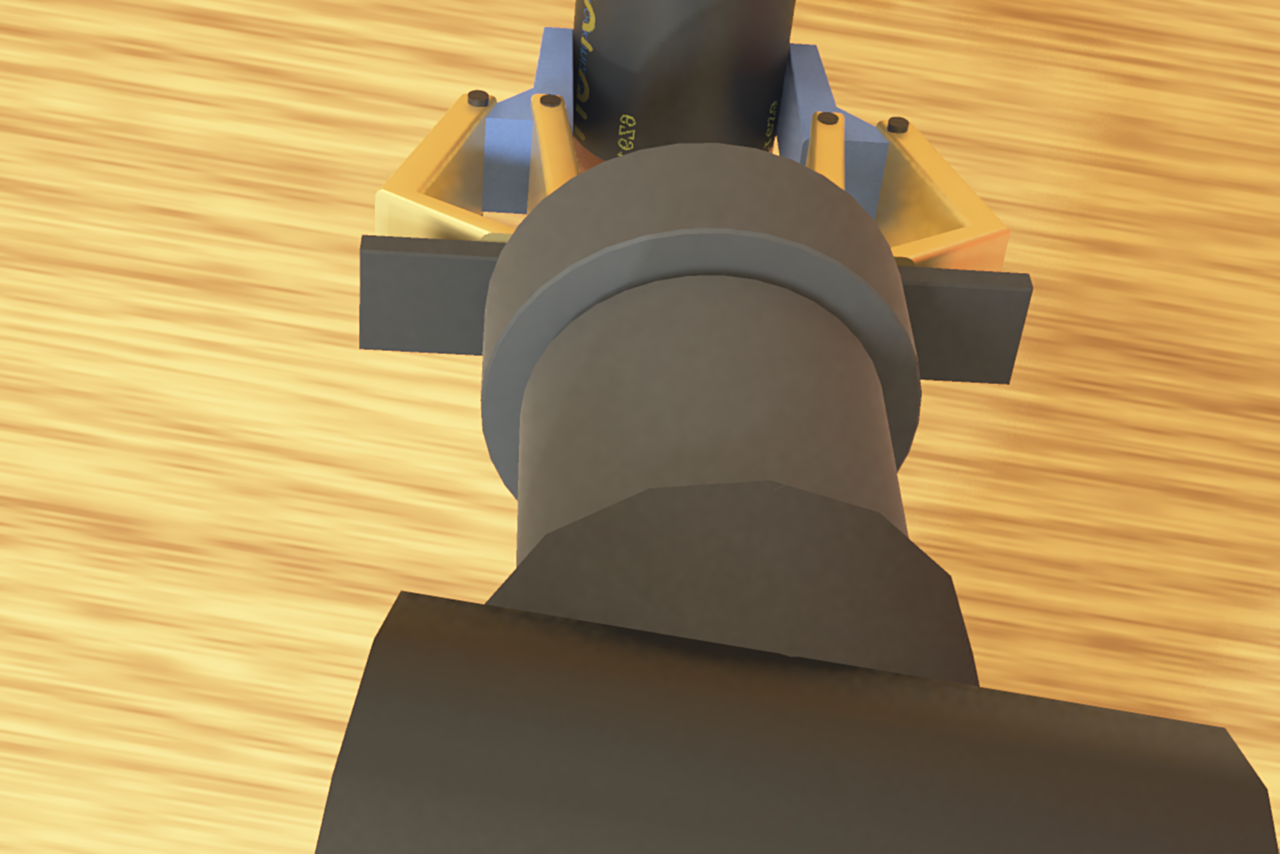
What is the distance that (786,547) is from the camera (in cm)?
30.7

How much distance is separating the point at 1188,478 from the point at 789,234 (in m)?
0.322

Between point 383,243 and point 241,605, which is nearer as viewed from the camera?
point 383,243

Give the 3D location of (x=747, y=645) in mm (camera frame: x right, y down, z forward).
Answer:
(15, 30, 292)

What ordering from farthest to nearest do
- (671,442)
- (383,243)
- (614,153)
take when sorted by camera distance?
(614,153) → (383,243) → (671,442)

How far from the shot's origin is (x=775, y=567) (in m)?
0.303

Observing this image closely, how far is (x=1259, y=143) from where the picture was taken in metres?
0.661

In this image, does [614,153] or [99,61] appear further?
[99,61]

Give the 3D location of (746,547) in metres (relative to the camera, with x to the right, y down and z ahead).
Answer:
(0.015, 0.017, 0.307)

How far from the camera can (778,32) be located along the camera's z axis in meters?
0.464

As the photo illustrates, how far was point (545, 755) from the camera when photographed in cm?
25.6

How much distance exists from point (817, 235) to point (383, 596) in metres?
0.312

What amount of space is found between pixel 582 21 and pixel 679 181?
3.93 inches

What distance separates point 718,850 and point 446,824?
32 millimetres

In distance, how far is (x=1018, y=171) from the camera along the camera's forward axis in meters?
0.660

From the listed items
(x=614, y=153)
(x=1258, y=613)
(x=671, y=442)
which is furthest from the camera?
(x=1258, y=613)

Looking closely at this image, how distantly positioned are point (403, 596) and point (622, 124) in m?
0.205

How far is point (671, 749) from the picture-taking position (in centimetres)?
25.9

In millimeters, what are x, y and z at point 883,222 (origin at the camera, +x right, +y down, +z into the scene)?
(52, -44, 460)

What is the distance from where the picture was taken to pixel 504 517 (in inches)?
25.84

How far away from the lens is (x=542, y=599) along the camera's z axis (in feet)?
1.028

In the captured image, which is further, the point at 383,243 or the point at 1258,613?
the point at 1258,613

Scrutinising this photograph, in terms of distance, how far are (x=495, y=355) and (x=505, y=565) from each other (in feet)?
0.911
